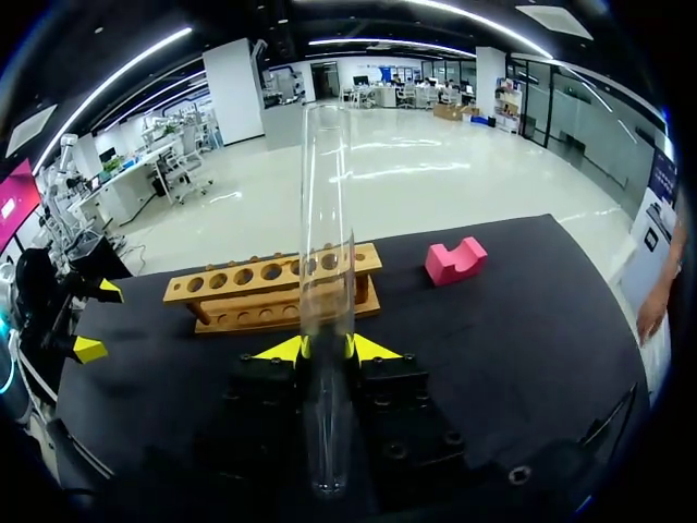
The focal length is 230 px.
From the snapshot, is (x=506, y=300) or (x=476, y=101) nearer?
(x=506, y=300)

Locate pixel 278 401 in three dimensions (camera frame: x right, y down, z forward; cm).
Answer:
(-1.9, 4.9, 6.4)

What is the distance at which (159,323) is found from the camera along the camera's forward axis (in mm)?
272

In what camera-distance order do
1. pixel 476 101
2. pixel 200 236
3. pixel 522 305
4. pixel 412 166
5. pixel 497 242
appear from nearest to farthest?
pixel 522 305 → pixel 497 242 → pixel 200 236 → pixel 412 166 → pixel 476 101

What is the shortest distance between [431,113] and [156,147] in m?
6.19

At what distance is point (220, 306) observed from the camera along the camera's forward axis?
0.28 m

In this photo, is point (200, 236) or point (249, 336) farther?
point (200, 236)

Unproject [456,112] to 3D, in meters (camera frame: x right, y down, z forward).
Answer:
(2.977, -3.419, 4.238)

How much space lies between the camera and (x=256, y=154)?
11.106 feet

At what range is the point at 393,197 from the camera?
1.99 meters

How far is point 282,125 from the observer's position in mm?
3126

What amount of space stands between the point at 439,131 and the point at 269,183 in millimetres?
3288

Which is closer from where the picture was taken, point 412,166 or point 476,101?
point 412,166

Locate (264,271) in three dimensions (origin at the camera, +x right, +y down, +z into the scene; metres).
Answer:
(-0.070, 0.019, 0.224)

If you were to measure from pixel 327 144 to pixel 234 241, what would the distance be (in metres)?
1.80

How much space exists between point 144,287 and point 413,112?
616.5 centimetres

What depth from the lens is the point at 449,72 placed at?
4439 millimetres

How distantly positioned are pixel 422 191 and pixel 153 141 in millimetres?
4580

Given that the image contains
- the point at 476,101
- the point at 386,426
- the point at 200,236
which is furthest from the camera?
the point at 476,101

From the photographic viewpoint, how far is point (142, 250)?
5.866ft

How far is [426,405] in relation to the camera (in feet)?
0.20

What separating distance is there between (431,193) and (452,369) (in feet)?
6.87

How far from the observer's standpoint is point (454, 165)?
247.2cm
